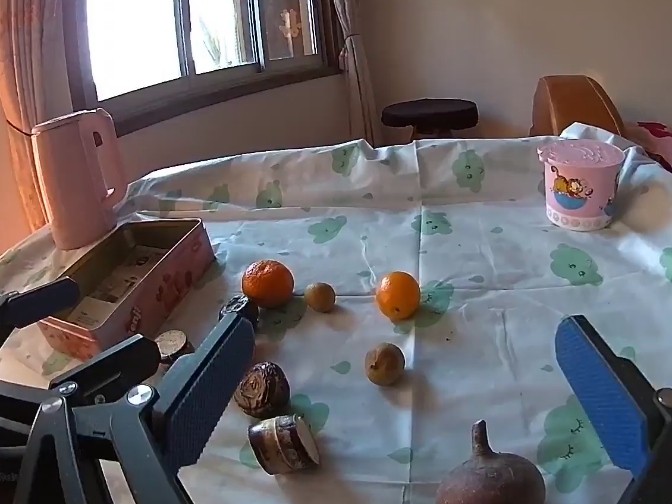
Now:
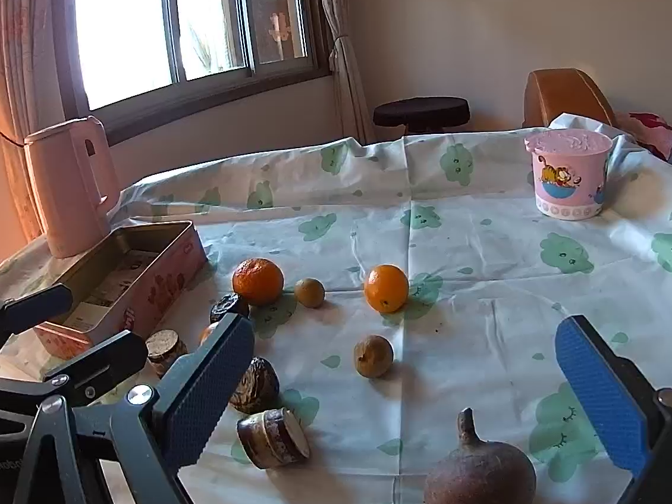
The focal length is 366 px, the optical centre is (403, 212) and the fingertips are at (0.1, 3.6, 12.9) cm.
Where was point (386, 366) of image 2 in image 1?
[397, 375]
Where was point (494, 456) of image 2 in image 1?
[507, 468]
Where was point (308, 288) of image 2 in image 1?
[318, 292]
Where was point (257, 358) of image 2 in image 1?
[268, 363]
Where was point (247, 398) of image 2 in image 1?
[257, 403]
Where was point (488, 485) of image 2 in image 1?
[500, 496]
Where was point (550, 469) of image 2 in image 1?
[557, 480]
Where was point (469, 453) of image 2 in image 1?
[482, 464]
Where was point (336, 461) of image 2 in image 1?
[346, 468]
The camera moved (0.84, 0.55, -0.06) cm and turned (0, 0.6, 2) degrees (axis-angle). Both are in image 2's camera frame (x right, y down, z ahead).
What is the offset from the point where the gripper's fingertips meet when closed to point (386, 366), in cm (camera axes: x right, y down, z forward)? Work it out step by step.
Match in image 1: (397, 375)
Lens distortion: too large to triangulate
Estimated depth ≈ 21.8 cm
Right of the camera ≈ -1.1 cm
Down from the camera ≈ 9.8 cm
From the fingertips = (right, down, depth) − fingertips = (-1.1, 9.8, 21.8) − (0.1, 3.6, 12.9) = (-1.2, 6.2, 8.9) cm
Between the fingers? no
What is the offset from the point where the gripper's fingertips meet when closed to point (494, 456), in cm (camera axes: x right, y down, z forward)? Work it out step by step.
Match in image 1: (507, 468)
Lens distortion: too large to triangulate
Estimated depth ≈ 12.3 cm
Right of the camera ≈ 3.8 cm
Down from the camera ≈ 10.1 cm
From the fingertips = (right, down, depth) − fingertips = (3.8, 10.1, 12.3) − (0.1, 3.6, 12.9) = (3.7, 6.5, -0.6) cm
Between the fingers? no
